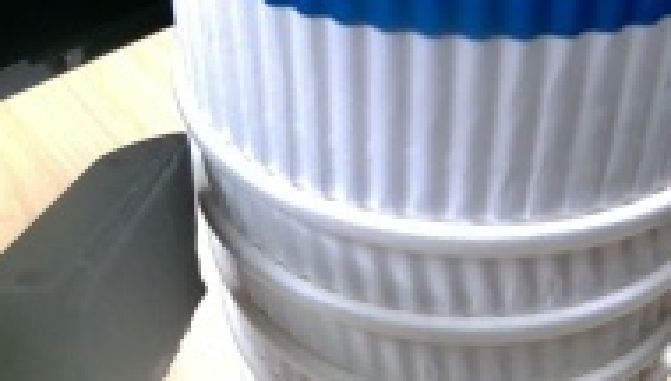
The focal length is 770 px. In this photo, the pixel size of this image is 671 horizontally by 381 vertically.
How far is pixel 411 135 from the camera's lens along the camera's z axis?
0.198 ft

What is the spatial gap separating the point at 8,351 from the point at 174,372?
1.065ft

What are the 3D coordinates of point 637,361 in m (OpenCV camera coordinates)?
(0.033, 0.018, 0.082)

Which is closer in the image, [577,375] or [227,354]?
[577,375]

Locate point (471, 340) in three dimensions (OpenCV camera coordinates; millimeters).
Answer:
(13, 14, 72)

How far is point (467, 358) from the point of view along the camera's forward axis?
0.076 meters

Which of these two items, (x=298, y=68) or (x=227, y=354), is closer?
(x=298, y=68)

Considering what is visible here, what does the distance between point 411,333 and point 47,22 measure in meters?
1.129

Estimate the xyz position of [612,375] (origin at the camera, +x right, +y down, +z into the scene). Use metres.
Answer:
(0.029, 0.020, 0.081)

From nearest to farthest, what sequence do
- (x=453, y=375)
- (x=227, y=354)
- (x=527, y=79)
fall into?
(x=527, y=79) < (x=453, y=375) < (x=227, y=354)

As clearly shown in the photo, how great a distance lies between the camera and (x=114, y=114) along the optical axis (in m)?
0.525

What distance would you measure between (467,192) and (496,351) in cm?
2.1

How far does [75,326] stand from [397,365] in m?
0.031

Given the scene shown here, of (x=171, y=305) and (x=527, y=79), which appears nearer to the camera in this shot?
(x=527, y=79)

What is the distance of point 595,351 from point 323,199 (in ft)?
0.110

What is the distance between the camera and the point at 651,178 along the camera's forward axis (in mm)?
64

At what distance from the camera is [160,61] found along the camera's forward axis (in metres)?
0.565

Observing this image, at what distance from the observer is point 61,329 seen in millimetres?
68

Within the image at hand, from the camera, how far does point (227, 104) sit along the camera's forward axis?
0.070m

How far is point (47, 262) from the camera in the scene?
0.072 meters

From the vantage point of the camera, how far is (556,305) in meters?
0.071

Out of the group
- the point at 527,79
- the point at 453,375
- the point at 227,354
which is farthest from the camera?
the point at 227,354
